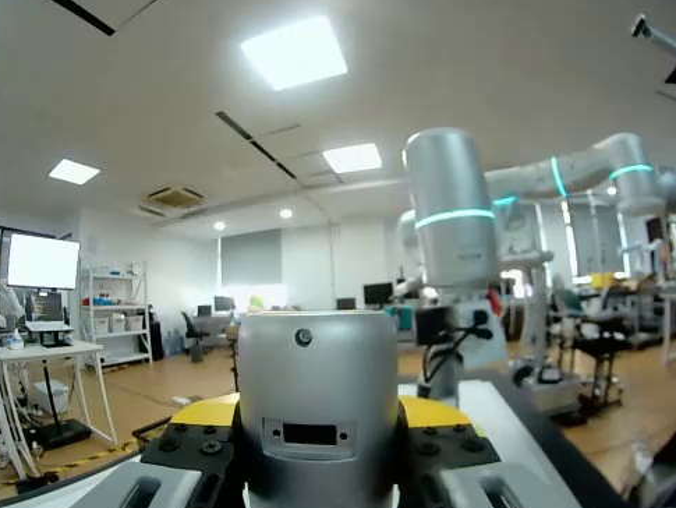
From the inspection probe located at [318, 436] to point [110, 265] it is 5.25 m.
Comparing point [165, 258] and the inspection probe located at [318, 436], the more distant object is point [165, 258].
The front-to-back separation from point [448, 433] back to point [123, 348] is 3.59 m.
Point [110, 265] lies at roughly 3.79 m from the camera.
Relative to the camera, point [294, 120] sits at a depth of 2.60 m.
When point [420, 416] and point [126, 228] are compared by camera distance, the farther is point [126, 228].
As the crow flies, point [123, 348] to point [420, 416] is 5.19 m.
